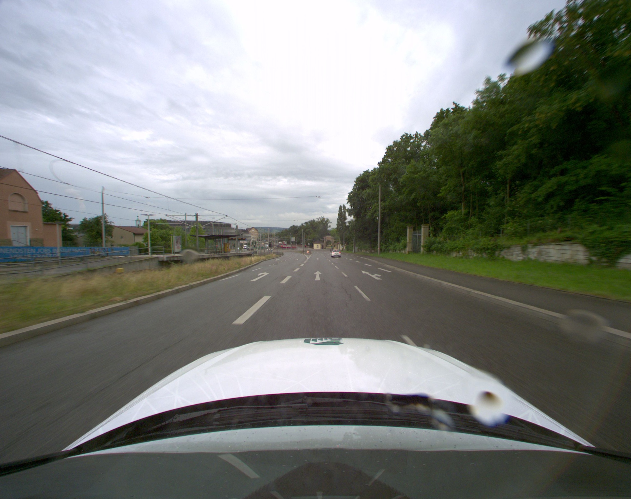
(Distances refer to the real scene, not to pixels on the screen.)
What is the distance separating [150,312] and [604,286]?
12689 millimetres

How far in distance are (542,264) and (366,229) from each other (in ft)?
128

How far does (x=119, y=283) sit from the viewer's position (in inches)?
368

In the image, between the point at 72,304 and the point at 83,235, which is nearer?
the point at 72,304

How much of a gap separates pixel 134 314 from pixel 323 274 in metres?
10.3

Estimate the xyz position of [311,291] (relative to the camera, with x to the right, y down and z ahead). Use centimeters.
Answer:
(-31, 161, 885)

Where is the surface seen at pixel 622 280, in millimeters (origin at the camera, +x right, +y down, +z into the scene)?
(9515, 1008, 7421)

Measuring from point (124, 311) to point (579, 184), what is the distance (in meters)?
20.7

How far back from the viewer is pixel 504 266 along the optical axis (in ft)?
41.4

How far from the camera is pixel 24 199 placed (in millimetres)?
36064

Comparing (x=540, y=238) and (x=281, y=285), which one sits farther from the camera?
(x=540, y=238)

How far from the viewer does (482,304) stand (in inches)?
254

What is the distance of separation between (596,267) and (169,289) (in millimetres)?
17562

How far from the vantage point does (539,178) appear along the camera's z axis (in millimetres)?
16718

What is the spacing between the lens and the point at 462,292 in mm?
8114

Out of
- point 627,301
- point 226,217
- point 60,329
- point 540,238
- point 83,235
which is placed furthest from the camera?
point 83,235

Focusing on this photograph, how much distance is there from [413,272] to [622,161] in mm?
9522

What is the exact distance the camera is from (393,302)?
6818mm

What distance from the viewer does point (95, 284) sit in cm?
830

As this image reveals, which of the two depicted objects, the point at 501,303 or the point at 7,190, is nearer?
the point at 501,303

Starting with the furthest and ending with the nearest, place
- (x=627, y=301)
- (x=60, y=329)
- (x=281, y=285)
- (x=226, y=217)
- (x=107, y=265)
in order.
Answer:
(x=226, y=217) > (x=107, y=265) > (x=281, y=285) > (x=627, y=301) > (x=60, y=329)

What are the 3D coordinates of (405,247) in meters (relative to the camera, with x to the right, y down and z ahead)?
(12.06, -0.14, 33.28)

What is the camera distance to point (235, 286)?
1039 centimetres
